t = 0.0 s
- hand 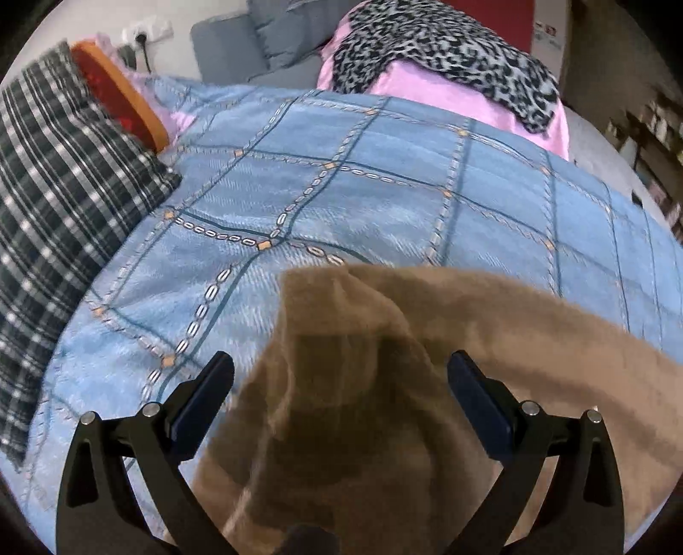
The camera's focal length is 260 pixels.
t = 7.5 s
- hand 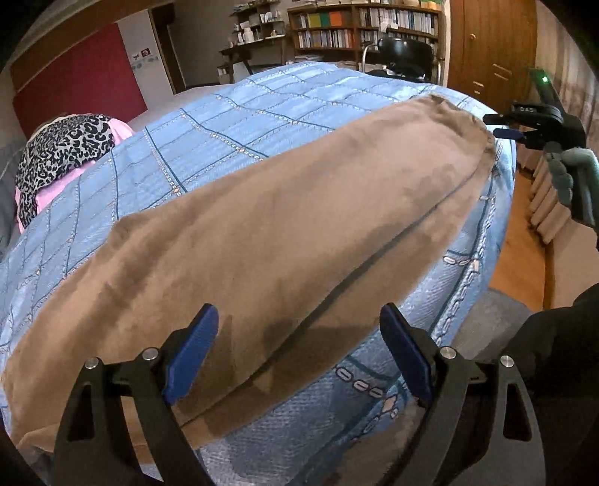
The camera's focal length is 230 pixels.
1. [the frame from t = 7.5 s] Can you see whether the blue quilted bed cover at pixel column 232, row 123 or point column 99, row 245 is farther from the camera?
Probably the blue quilted bed cover at pixel column 232, row 123.
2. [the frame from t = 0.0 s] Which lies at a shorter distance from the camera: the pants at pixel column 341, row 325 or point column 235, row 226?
The closer one is the pants at pixel column 341, row 325.
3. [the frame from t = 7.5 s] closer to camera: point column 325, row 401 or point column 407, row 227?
Looks like point column 325, row 401.
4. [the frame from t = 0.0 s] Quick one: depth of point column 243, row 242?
Roughly 0.212 m.
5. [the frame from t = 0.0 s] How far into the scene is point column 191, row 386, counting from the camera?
Its depth is about 0.078 m.
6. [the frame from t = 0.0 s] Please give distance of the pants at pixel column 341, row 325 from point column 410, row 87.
roughly 0.669 m
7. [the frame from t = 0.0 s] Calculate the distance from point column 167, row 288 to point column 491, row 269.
Best guess: 0.273 m.
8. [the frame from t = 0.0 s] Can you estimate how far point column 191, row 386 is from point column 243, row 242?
Approximately 0.154 m.
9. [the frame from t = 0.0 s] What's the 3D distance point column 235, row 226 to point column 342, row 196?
Somewhere around 0.104 m.
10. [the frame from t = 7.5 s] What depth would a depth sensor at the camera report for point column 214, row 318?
Somewhere near 0.108 m.
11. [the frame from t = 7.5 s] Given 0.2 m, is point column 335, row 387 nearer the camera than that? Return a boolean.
true
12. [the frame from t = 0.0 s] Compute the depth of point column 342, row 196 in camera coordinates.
Estimated at 0.238 m.
